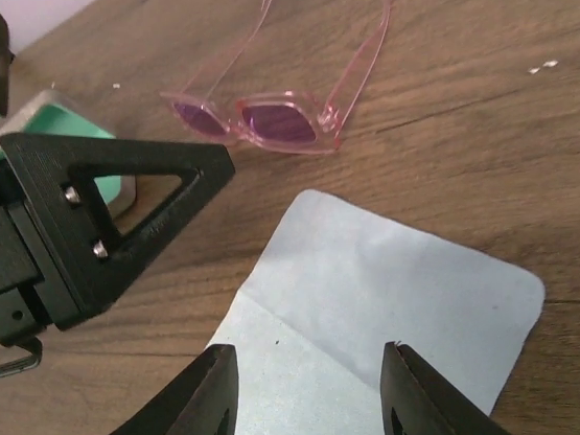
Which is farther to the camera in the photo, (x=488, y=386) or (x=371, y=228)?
(x=371, y=228)

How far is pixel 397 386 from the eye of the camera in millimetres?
87

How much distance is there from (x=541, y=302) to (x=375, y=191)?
0.09 meters

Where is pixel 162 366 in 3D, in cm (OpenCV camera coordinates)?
(-7.7, 9.1, 24.8)

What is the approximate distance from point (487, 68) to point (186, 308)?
0.22 metres

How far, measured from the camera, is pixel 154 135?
1.205 feet

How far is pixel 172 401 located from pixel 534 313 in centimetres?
14.4

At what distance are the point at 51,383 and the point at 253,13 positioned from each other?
340 mm

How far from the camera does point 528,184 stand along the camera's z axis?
0.17 m

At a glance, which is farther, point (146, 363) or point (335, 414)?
point (146, 363)

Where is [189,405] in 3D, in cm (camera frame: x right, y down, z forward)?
(-1.7, 3.1, 6.8)

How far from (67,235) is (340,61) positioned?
0.21 m

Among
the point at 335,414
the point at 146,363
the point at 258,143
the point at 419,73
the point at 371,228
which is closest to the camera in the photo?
the point at 335,414

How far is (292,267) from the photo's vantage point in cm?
22.7

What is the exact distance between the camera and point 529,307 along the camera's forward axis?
15.6 centimetres

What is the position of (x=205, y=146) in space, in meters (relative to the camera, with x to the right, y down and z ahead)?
(-0.035, -0.029, 0.171)

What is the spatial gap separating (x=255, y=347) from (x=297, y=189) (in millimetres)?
94

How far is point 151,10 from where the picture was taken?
0.49m

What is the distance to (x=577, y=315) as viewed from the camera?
0.480 feet

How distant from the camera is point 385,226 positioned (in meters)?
0.20

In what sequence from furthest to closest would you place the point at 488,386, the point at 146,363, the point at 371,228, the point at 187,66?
the point at 187,66
the point at 146,363
the point at 371,228
the point at 488,386

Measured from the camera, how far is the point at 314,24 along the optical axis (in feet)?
1.01

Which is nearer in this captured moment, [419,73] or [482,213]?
[482,213]
